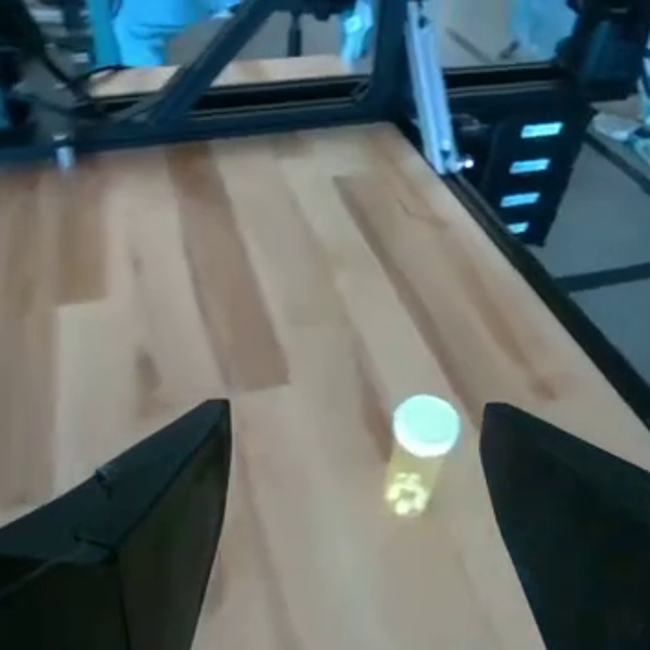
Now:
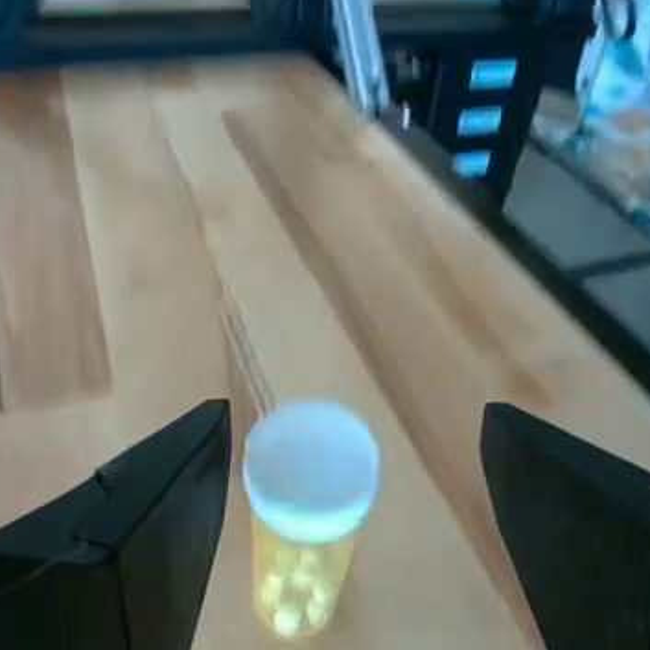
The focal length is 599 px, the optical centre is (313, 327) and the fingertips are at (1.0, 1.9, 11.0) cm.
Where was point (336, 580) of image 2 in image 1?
[429, 488]
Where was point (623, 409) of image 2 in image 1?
[605, 406]
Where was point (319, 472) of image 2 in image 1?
[432, 428]
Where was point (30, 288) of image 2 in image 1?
[230, 314]
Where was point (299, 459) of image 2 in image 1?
[423, 422]
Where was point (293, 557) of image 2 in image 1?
[406, 475]
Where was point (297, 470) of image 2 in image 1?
[422, 426]
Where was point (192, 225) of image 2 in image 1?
[322, 271]
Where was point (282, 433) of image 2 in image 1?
[415, 410]
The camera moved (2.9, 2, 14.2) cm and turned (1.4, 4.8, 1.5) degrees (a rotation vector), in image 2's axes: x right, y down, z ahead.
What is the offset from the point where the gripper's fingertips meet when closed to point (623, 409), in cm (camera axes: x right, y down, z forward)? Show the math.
Same point in image 1: (605, 406)
Lens distortion: small
With the camera's turn undone = (605, 406) rotated by (-1.4, -4.8, -1.5) degrees = (548, 411)
Disparity in x = 548 - 623 = -75 px
Pixels from centre = 548 - 313 = 235 px
Depth = (focal length * move right - pixels from centre * move ahead) / disparity = (599 * 2.9 - 235 * 14.2) / (-75) = (1737.1 - 3337) / (-75) = -1599.9 / (-75) = 21.3 cm
Right of the camera = (x - centre x) * depth / focal length = (623 - 313) * 21.3 / 599 = 11.0 cm
Down from the camera = (y - centre y) * depth / focal length = (409 - 327) * 21.3 / 599 = 2.9 cm
From the fingertips = (right, down, depth) - fingertips = (11.0, 2.9, 21.3) - (1.0, 1.9, 11.0) = (10.0, 1.0, 10.3) cm
Between the fingers? no
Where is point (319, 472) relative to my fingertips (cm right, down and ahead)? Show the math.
Same point in image 1: (432, 428)
Lens distortion: small
With the camera's turn undone = (432, 428) rotated by (-1.4, -4.8, -1.5) degrees = (384, 439)
Disparity in x = 384 - 319 = 65 px
Pixels from centre = 384 - 313 = 71 px
Depth = (focal length * move right - pixels from centre * move ahead) / disparity = (599 * 2.9 - 71 * 14.2) / 65 = (1737.1 - 1008.2) / 65 = 728.9 / 65 = 11.2 cm
Right of the camera = (x - centre x) * depth / focal length = (319 - 313) * 11.2 / 599 = 0.1 cm
Down from the camera = (y - centre y) * depth / focal length = (472 - 327) * 11.2 / 599 = 2.7 cm
From the fingertips = (right, down, depth) - fingertips = (0.1, 2.7, 11.2) - (1.0, 1.9, 11.0) = (-0.9, 0.8, 0.2) cm
Between the fingers? yes
